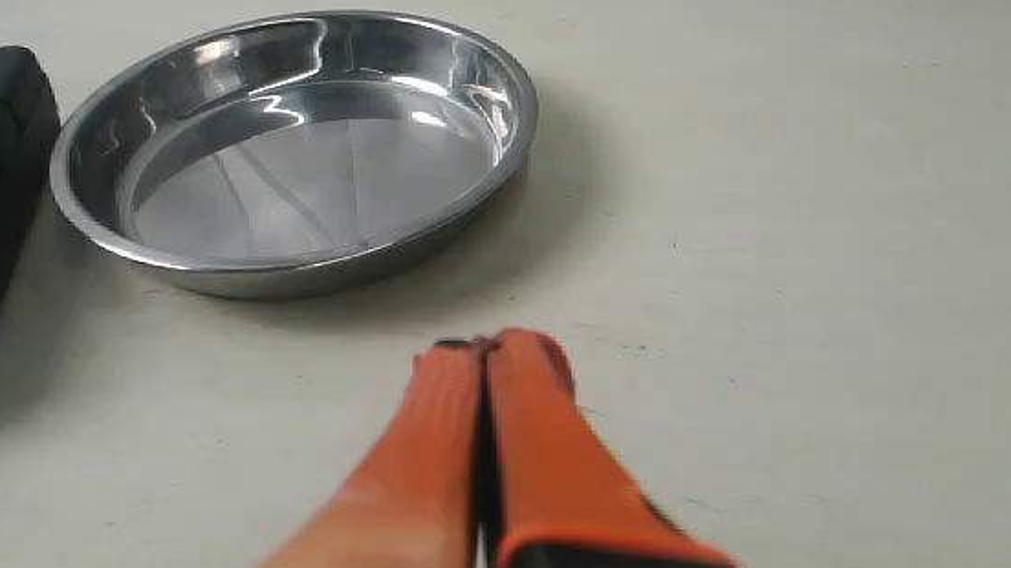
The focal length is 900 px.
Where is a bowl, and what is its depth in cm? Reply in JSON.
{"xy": [301, 143], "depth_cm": 50.0}
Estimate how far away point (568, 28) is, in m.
0.60
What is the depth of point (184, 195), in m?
0.47
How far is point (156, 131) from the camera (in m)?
0.50
